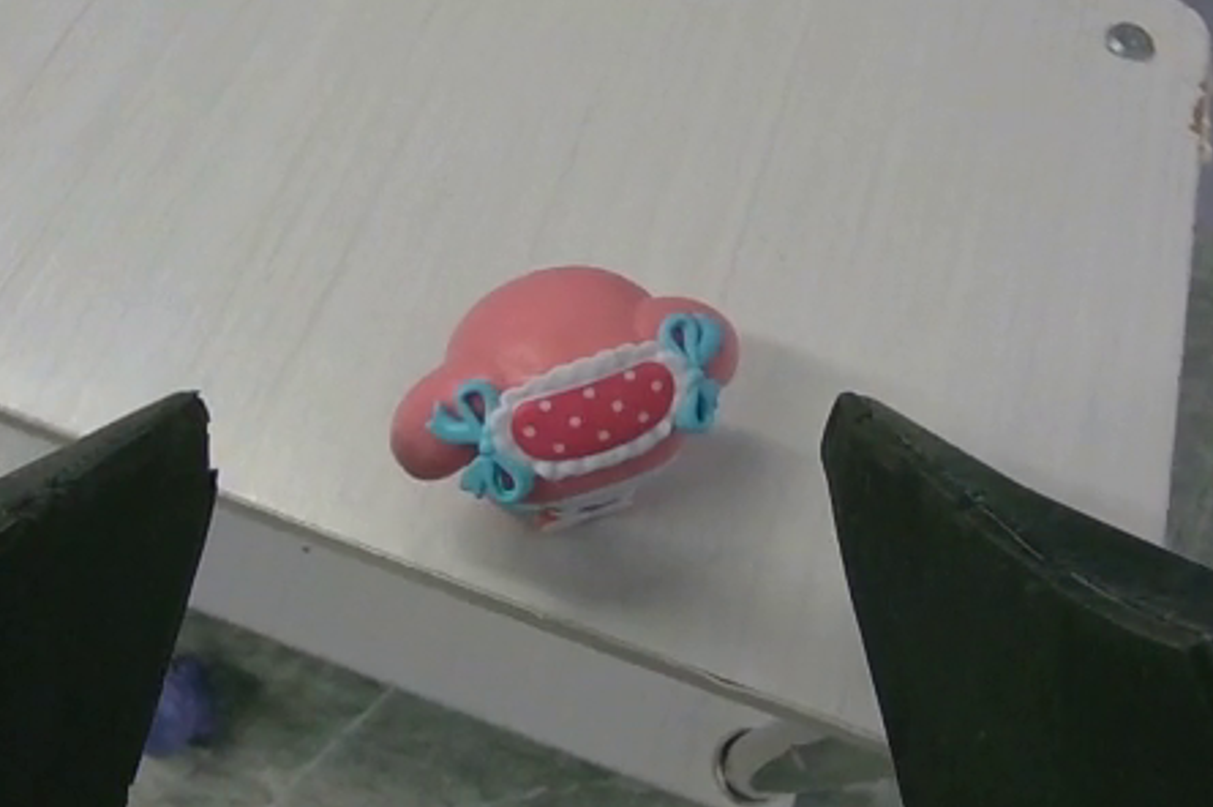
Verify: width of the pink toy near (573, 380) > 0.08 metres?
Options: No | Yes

No

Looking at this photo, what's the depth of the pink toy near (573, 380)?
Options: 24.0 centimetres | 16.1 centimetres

16.1 centimetres

